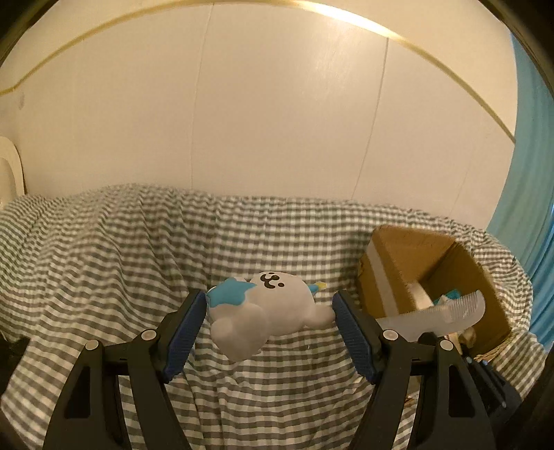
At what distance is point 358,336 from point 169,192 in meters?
0.44

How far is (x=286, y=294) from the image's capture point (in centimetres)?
10.2

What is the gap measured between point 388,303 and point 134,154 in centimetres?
58.8

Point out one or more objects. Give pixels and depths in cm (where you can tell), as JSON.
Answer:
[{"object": "white soft toy", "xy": [263, 312], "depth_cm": 9.3}, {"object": "blue curtain", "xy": [530, 173]}, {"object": "open cardboard box", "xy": [398, 249], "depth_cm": 35.6}, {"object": "checked cloth", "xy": [104, 263], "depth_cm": 25.2}]

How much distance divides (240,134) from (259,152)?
0.06 metres

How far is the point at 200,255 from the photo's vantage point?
0.36 m

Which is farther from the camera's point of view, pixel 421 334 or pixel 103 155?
pixel 103 155

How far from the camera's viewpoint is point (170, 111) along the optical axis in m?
0.36

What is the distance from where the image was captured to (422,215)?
17.84 inches

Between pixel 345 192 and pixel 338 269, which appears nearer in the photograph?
pixel 338 269

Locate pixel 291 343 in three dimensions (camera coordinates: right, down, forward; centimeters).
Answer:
(3.6, 16.9, 30.8)

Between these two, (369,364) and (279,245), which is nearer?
(369,364)

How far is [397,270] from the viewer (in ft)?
0.82

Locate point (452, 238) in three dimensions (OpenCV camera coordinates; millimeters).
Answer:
(383, 4, 324)

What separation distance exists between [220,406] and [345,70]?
23.78 inches

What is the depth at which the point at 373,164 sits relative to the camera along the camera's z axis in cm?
43.9

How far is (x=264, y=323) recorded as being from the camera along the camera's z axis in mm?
91

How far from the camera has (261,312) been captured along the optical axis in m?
0.09
